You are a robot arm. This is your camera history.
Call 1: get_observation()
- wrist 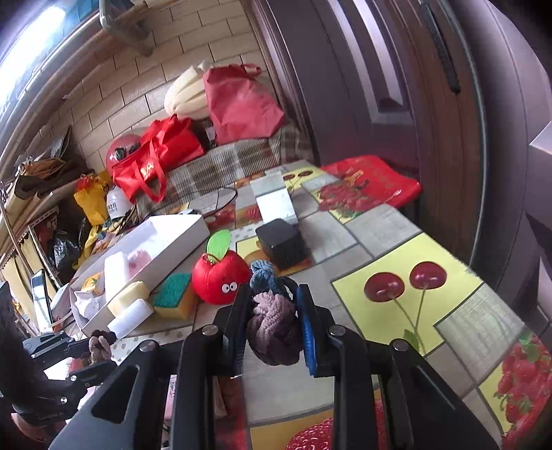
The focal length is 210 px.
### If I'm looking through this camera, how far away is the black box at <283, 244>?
9.5 in

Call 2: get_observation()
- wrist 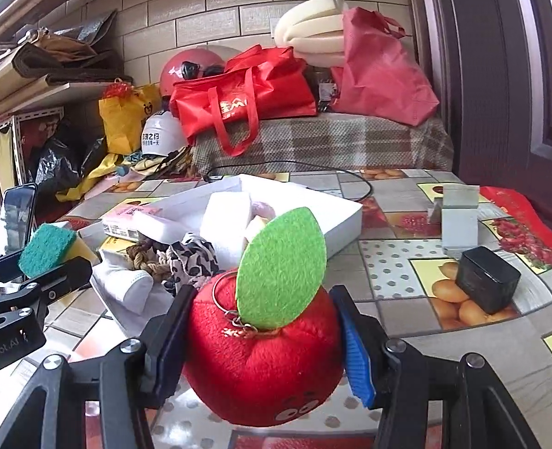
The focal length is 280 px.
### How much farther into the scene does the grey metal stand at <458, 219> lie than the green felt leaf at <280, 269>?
8.8 in

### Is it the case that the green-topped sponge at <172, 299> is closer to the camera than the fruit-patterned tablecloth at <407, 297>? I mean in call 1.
No

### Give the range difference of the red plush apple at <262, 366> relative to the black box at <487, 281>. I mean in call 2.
-5.1 in

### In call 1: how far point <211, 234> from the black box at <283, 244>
8.3 in

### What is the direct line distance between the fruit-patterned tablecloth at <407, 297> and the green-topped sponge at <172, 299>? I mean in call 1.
9.6 in

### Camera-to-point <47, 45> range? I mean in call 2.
22.4 in

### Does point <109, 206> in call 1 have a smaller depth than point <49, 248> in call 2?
No

